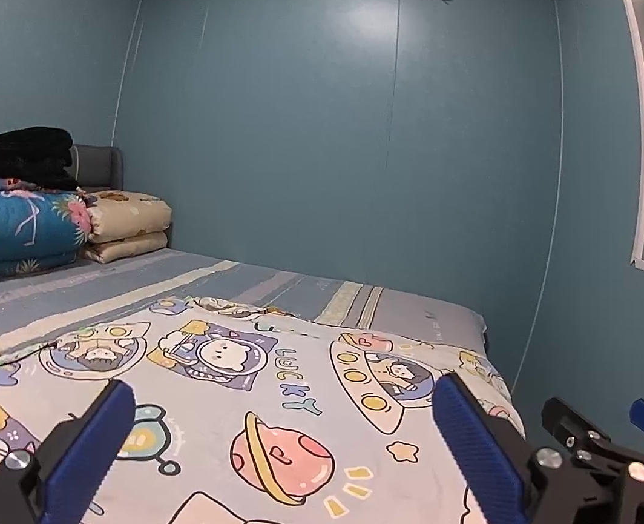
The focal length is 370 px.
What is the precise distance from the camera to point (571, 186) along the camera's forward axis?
1.338 metres

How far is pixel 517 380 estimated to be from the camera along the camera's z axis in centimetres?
163.6

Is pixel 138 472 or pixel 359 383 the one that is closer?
pixel 138 472

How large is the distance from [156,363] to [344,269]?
1.280m

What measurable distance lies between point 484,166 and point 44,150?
1995mm

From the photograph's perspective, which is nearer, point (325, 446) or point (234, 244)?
point (325, 446)

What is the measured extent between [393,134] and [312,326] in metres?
1.070

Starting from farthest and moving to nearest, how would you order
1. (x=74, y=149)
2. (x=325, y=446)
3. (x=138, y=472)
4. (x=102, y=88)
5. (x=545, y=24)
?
1. (x=102, y=88)
2. (x=74, y=149)
3. (x=545, y=24)
4. (x=325, y=446)
5. (x=138, y=472)

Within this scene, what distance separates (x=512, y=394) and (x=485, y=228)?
0.839m

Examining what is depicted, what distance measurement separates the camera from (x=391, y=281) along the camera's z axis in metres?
1.808

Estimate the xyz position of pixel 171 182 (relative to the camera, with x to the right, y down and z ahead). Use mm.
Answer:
(-914, -500, 2120)

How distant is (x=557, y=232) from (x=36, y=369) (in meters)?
1.927

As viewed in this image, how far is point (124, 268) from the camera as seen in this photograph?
1.548 metres

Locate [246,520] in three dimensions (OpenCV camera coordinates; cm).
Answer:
(-8.2, 30.3, 35.5)

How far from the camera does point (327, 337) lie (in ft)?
3.405

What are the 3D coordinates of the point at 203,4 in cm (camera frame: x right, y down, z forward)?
(-71.6, -169.3, 191.2)

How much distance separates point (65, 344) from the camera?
2.185ft

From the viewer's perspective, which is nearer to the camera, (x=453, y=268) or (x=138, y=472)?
(x=138, y=472)

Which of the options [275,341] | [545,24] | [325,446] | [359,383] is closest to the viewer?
[325,446]

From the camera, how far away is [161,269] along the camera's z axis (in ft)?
5.330

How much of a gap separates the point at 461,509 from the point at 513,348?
4.912ft

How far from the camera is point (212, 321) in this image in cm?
96.1

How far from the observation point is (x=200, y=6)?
1923 mm
